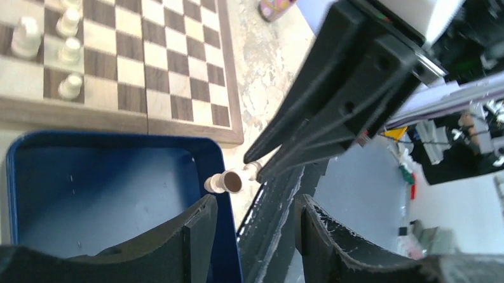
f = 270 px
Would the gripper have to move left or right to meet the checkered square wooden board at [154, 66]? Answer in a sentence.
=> With respect to the fingers, the checkered square wooden board at [154, 66] is located on the left.
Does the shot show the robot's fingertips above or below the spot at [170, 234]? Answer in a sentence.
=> The robot's fingertips appear above the spot at [170, 234] in the shot.
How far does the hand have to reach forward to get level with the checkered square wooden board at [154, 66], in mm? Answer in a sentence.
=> Measured along the approach axis, the fingertips are short of the checkered square wooden board at [154, 66] by 208 mm.
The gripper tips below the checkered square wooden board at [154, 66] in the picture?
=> Yes.
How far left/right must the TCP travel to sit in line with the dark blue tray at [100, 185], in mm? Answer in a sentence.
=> The sideways correction needed to align the end effector with the dark blue tray at [100, 185] is 163 mm left.
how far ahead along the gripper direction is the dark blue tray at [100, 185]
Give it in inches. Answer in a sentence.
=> Along where the gripper points, the separation between its tips and the dark blue tray at [100, 185] is 3.0 in.
